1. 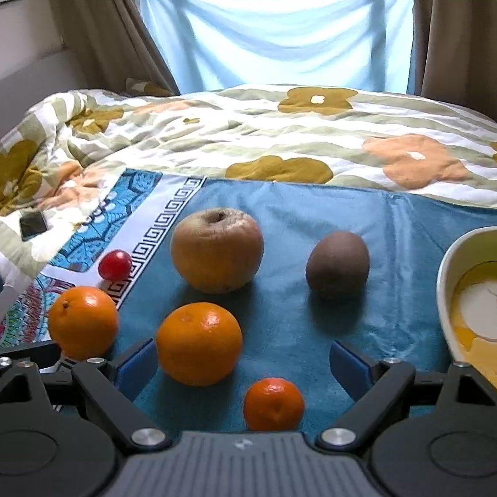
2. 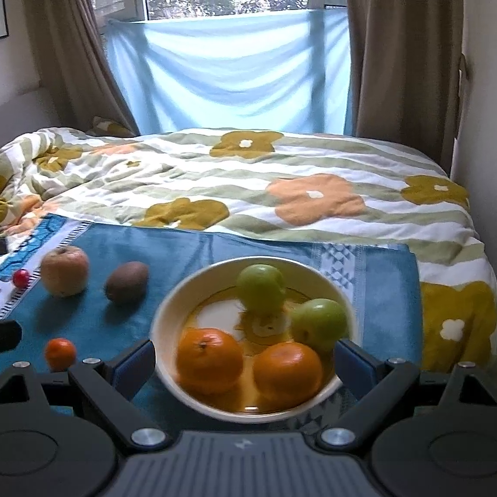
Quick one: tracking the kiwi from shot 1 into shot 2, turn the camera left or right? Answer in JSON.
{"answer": "left"}

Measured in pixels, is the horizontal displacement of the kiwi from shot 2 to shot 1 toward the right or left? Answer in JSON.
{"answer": "right"}

